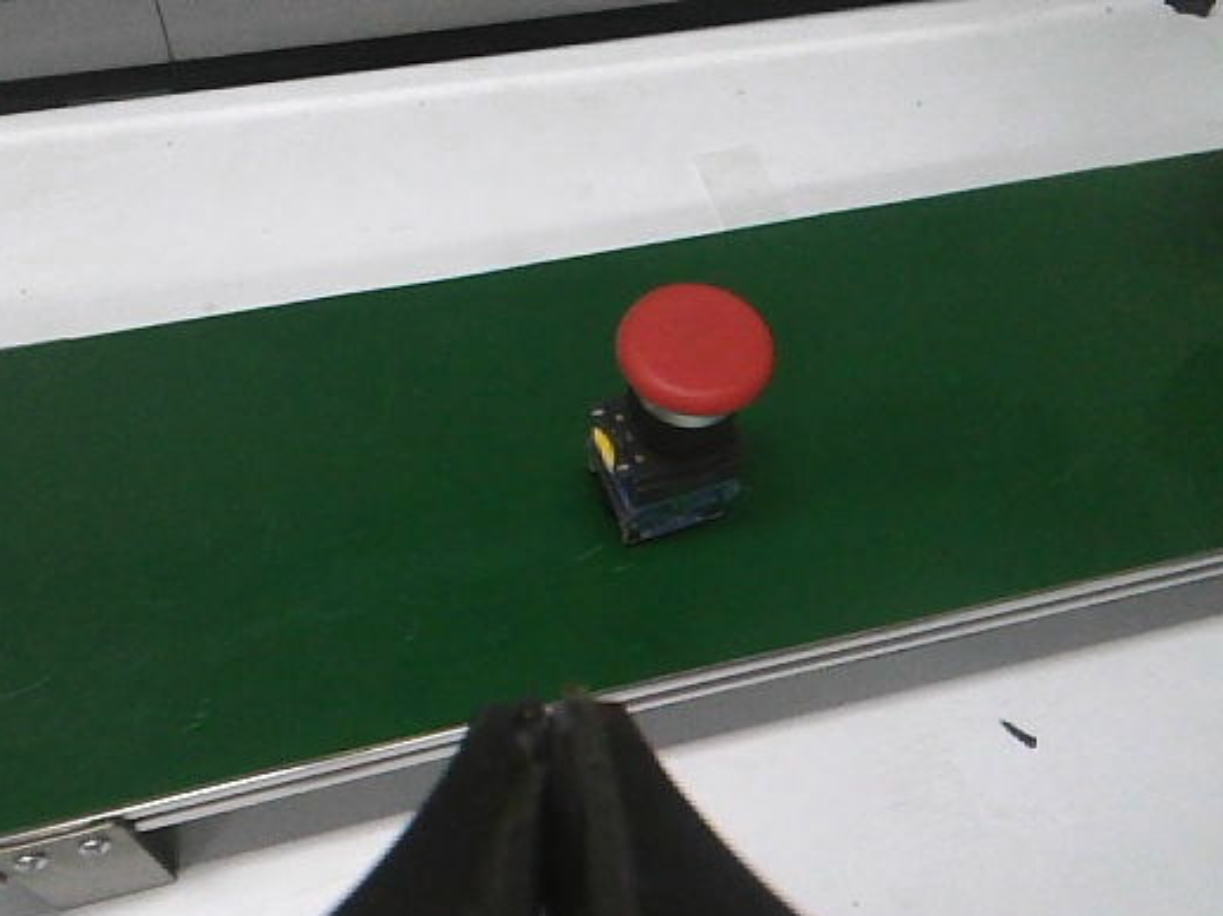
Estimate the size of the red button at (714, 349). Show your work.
Real span ≈ 3.7 cm
Edge pixels: (617, 349), (773, 349)
Span in pixels = 773 − 617 = 156 px
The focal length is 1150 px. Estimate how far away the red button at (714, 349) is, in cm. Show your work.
Distance from the camera = focal length × real span / span in pixels = 1150 × 3.7 / 156 = 27.3 cm
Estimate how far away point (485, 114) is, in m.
0.505
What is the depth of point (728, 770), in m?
0.375
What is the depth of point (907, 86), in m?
0.532
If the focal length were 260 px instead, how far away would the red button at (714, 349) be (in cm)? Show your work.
Distance from the camera = focal length × real span / span in pixels = 260 × 3.7 / 156 = 6.2 cm
